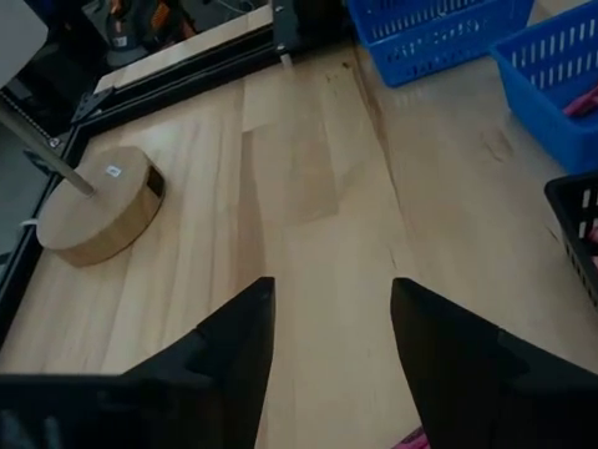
### Please identify which of the point at (507, 92) and the point at (171, 54) is nearest the camera.
[A] the point at (171, 54)
[B] the point at (507, 92)
B

### Which is nearest the camera out of the point at (546, 329) and the point at (31, 75)?
[A] the point at (546, 329)
[B] the point at (31, 75)
A

### ok so the point at (435, 102) and the point at (430, 326), which one is further away from the camera in this shot
[A] the point at (430, 326)
[B] the point at (435, 102)
B

### Need depth of the point at (270, 243) from the camera.
[A] 72.1 centimeters
[B] 15.4 centimeters
[C] 33.3 centimeters
C

### Kindly provide the distance between the point at (270, 243) and the point at (31, 75).
[A] 270.2 centimeters
[B] 414.7 centimeters
A

